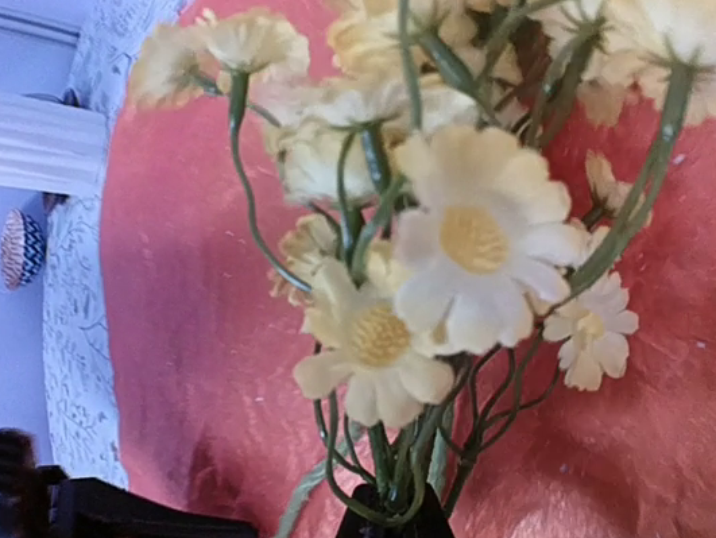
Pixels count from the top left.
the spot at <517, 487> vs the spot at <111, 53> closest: spot at <517, 487>
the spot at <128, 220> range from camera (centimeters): 24.7
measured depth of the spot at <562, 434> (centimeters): 9.9
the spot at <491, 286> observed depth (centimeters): 6.2
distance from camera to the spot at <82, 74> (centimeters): 50.4
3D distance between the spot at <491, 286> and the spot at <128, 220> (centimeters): 24.2
